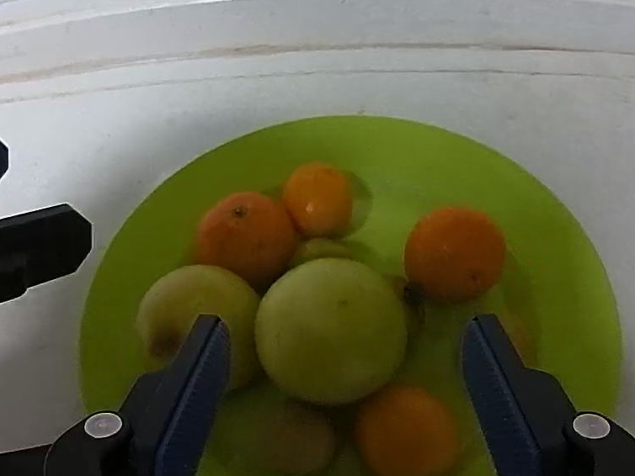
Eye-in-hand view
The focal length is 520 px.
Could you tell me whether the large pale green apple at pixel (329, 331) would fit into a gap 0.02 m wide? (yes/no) No
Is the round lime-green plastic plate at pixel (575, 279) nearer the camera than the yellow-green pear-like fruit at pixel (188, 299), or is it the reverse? It's the yellow-green pear-like fruit.
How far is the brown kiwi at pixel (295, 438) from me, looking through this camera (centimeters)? 15.6 cm.
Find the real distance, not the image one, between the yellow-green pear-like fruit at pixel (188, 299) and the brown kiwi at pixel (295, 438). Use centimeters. Looks like 5.8 cm.
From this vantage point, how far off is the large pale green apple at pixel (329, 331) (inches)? 6.0 in from the camera.
